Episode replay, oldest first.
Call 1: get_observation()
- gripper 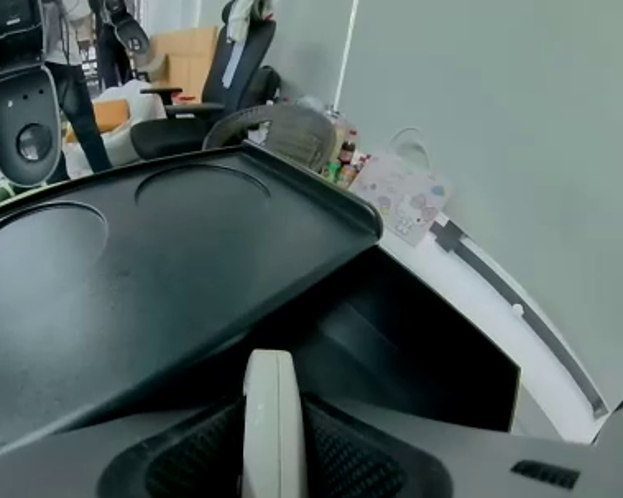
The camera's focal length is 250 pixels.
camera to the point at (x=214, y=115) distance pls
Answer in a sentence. The scene depth at the point at (x=214, y=115) is 108.6cm.
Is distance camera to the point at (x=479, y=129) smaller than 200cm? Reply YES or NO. YES
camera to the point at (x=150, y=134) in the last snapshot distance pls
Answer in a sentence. The distance from the camera to the point at (x=150, y=134) in the last snapshot is 104.8cm.
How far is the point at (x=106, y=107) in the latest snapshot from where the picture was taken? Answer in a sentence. The point at (x=106, y=107) in the latest snapshot sits 152.3cm from the camera.
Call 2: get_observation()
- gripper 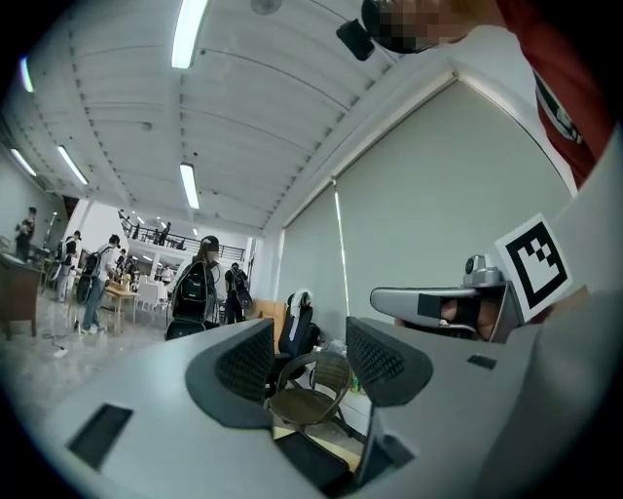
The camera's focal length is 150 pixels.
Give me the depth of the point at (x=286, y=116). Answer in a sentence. The point at (x=286, y=116) is at a depth of 144.8cm.
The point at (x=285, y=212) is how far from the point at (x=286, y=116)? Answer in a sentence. The vector from the point at (x=286, y=116) to the point at (x=285, y=212) has a length of 179.6cm.
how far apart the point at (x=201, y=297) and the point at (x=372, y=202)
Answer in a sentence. The Euclidean distance from the point at (x=201, y=297) to the point at (x=372, y=202) measures 177.8cm.
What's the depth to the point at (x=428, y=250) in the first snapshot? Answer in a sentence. The picture puts the point at (x=428, y=250) in the first snapshot at a depth of 94.8cm.
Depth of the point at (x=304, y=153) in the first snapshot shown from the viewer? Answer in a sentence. The z-distance from the camera to the point at (x=304, y=153) in the first snapshot shown is 100.5cm.
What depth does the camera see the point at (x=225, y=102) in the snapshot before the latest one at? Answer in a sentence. Looking through the camera, the point at (x=225, y=102) in the snapshot before the latest one is about 113.8cm away.
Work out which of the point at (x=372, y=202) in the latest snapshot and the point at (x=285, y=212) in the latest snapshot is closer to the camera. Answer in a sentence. Between the point at (x=372, y=202) in the latest snapshot and the point at (x=285, y=212) in the latest snapshot, the one closer to the camera is the point at (x=372, y=202) in the latest snapshot.
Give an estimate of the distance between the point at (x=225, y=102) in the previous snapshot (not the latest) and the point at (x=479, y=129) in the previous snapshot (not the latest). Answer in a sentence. Measured point to point, the point at (x=225, y=102) in the previous snapshot (not the latest) and the point at (x=479, y=129) in the previous snapshot (not the latest) are 113.3cm apart.
